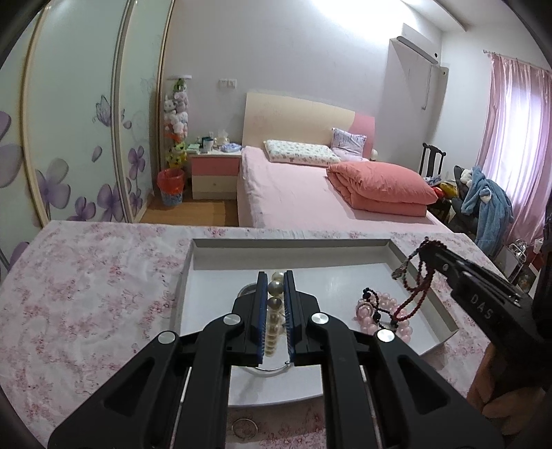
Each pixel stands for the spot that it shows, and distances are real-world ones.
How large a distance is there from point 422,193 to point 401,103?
68.17 inches

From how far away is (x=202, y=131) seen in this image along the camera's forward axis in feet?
6.25

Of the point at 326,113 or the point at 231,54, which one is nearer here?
the point at 231,54

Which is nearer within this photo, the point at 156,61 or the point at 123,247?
the point at 123,247

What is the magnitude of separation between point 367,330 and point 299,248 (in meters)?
0.15

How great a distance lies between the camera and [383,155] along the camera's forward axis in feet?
7.89

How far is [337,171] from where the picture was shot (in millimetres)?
1455

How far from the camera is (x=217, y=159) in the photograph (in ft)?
5.82

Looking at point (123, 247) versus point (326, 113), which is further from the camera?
point (326, 113)

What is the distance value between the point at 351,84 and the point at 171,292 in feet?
8.27

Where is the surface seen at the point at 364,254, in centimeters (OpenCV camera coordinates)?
(15.0, 5.0, 33.4)

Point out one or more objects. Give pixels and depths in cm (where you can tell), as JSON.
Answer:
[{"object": "folded coral quilt", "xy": [380, 188], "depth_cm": 113.7}, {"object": "pink bead bracelet", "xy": [383, 316]}, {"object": "shallow white tray", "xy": [293, 247], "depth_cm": 30.7}, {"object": "white pearl strand", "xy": [274, 311]}, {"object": "bed", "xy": [293, 193], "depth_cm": 127.6}]

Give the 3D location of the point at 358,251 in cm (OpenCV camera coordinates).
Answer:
(13.7, 4.4, 33.1)

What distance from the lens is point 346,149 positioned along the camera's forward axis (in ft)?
6.83

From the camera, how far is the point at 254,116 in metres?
1.88

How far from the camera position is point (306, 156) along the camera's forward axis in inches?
68.93

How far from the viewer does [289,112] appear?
1920mm

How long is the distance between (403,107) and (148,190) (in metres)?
3.12
